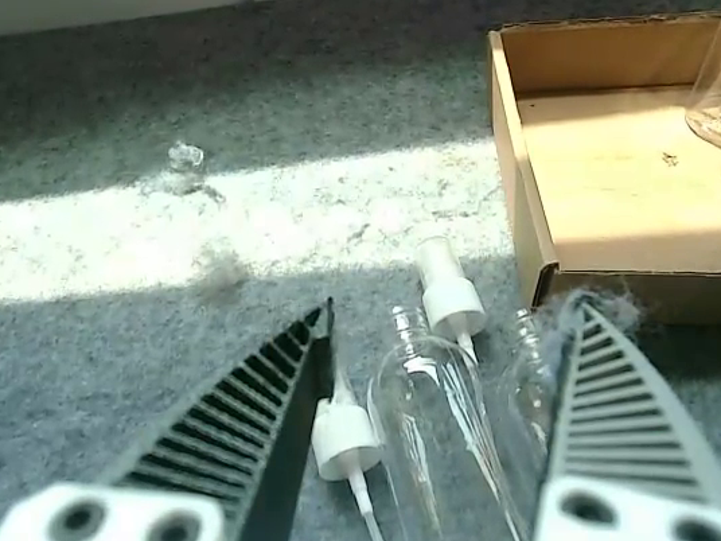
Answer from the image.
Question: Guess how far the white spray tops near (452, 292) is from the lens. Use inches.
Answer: 9.3 in

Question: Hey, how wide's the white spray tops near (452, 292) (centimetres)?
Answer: 2.1 cm

